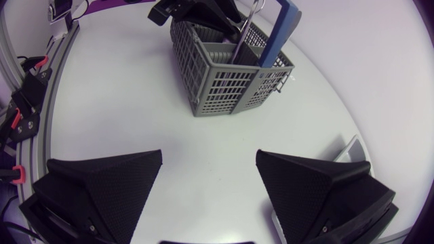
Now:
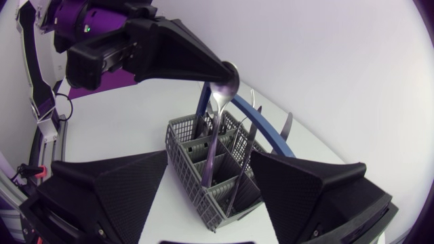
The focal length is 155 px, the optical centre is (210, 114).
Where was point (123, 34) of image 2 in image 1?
moved
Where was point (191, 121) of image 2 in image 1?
hidden
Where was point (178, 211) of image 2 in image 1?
[165, 90]
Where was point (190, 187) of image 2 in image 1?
[182, 58]
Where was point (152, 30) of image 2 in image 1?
moved
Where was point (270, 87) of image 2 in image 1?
hidden
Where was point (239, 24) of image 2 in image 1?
out of view
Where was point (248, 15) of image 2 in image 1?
out of view
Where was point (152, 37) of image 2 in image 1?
moved
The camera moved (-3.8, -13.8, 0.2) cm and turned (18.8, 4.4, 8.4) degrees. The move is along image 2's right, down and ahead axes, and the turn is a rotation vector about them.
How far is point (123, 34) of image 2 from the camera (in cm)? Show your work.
Same point in image 1: it moved, so can't triangulate
Estimated depth ≈ 8.7 cm
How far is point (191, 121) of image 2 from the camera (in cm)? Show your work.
Same point in image 1: hidden, so can't triangulate
Estimated depth ≈ 35.2 cm
